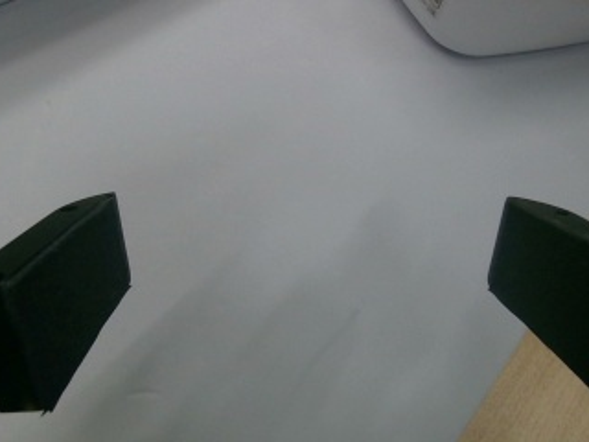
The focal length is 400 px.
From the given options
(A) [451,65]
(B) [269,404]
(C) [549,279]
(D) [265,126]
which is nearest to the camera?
(C) [549,279]

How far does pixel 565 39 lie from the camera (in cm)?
20.0

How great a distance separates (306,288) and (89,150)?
99 millimetres

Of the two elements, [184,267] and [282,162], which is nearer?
[184,267]

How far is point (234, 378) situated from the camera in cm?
11.7

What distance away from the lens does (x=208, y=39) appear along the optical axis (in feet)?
0.619

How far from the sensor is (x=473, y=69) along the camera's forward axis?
196 millimetres

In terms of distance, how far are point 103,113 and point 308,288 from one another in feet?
0.360

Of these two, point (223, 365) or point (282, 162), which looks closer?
point (223, 365)

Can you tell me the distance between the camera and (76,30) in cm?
18.3

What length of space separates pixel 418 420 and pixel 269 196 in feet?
0.287

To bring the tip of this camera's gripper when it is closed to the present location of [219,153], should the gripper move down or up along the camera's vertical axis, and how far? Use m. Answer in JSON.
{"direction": "up", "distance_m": 0.028}

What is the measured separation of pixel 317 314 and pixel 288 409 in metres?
0.030

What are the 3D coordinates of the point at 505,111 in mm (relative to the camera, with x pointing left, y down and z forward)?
(-96, -50, 184)

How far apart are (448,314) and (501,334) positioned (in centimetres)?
1.8

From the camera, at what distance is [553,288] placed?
78mm

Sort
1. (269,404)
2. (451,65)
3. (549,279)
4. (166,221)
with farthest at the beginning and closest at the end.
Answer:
1. (451,65)
2. (166,221)
3. (269,404)
4. (549,279)

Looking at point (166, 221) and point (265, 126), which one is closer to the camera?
point (166, 221)

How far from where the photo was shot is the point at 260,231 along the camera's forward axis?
0.142m

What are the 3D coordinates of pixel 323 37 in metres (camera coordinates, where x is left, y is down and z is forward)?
(-0.014, -0.090, 0.197)

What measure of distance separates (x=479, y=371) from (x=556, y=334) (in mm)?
55

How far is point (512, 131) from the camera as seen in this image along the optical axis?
0.179 m

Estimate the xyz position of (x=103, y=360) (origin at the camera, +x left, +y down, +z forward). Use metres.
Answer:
(0.056, 0.041, 0.116)

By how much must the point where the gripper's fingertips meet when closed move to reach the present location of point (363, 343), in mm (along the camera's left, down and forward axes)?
(-15, 36, 14)

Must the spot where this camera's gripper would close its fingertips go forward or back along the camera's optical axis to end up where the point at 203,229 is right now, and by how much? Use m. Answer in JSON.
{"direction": "forward", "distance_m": 0.028}

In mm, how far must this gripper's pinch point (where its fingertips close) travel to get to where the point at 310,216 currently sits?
35

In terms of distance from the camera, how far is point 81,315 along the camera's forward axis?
79mm
